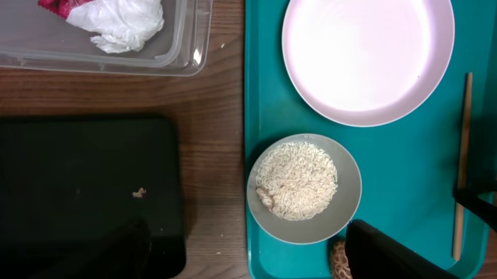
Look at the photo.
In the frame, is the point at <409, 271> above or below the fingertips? below
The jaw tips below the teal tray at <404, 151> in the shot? yes
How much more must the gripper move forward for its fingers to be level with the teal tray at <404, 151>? 7.9 inches
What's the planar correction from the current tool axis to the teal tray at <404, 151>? 7.5 inches to the right / 3.0 inches down
